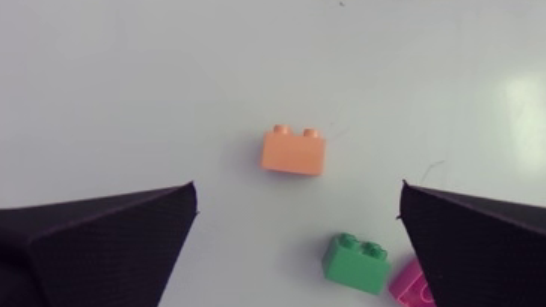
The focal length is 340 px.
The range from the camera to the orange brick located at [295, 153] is 171 mm.
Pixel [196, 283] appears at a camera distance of 204 mm.
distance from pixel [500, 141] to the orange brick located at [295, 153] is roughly 141 mm
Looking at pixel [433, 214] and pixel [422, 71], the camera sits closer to pixel [433, 214].
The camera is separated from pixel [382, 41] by 200 mm.
